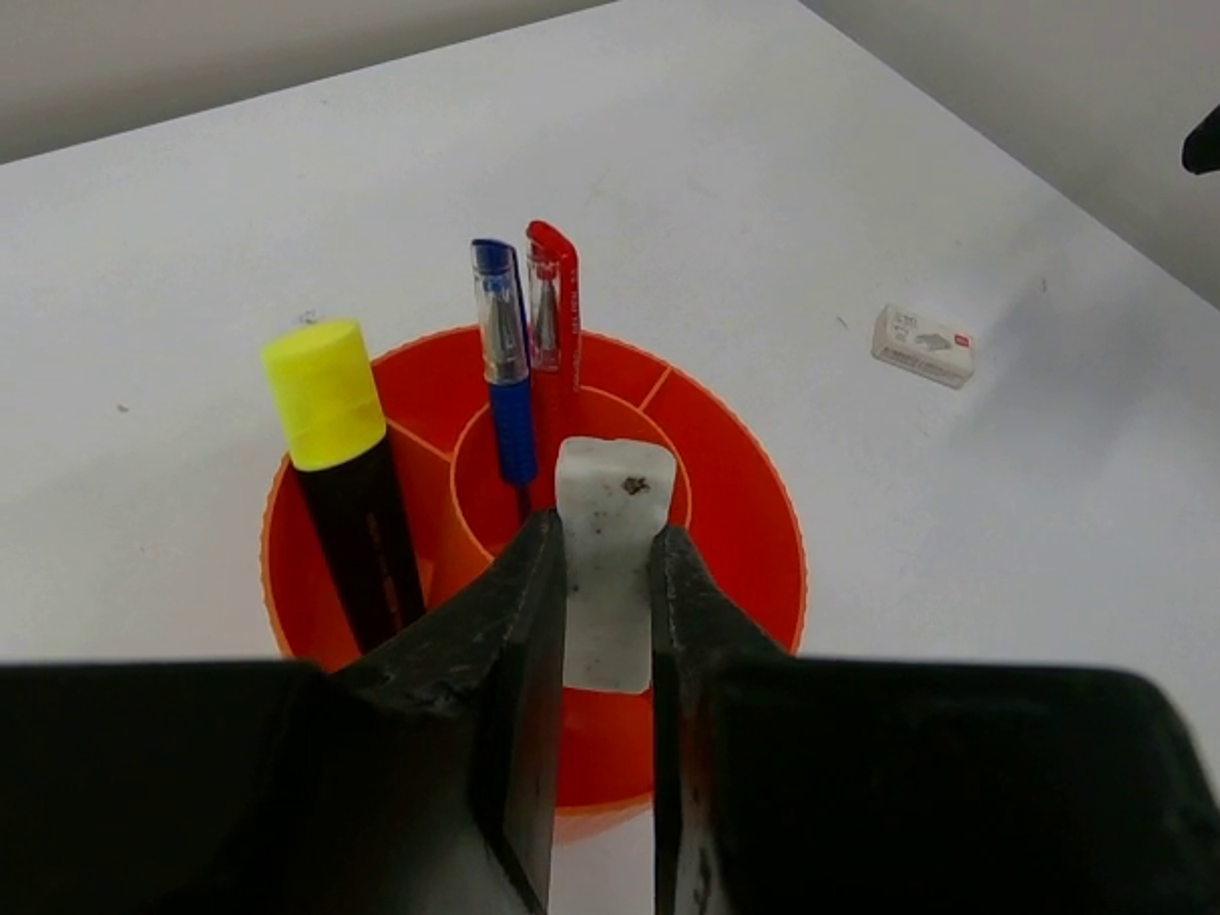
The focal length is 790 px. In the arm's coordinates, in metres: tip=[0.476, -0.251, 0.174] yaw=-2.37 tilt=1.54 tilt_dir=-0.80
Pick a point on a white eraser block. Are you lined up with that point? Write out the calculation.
White eraser block: pixel (612, 491)
Where the gripper would land if lowered vertically: (611, 541)
Error right in the image ≈ -0.004 m
Error up in the image ≈ 0.000 m
Image right, in the arm's axes = (cos(yaw), sin(yaw)) = (cos(-2.37), sin(-2.37)) = (-0.717, -0.697)
Image up, in the arm's axes = (-sin(yaw), cos(yaw)) = (0.697, -0.717)
Move = error right × image right + error up × image up = -0.004 × (-0.717, -0.697) + 0.000 × (0.697, -0.717) = (0.003, 0.003) m
Goal = tip + move = (0.476, -0.251) + (0.003, 0.003) = (0.479, -0.248) m
Distance to move = √(0.003² + 0.003²) = 0.004 m
Lined up (within 0.02 m)? 0.004 < 0.02, so yes
